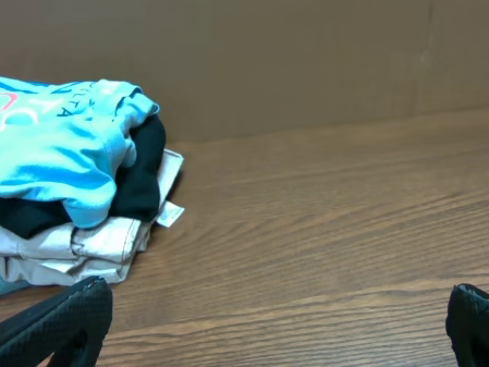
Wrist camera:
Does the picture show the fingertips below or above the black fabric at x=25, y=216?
Below
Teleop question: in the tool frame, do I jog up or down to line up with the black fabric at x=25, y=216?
Down
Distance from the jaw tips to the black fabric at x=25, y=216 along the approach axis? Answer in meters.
0.167 meters
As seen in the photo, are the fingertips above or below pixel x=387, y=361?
Above
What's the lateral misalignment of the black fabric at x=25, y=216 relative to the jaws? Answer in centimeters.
Left: 20.7 centimeters
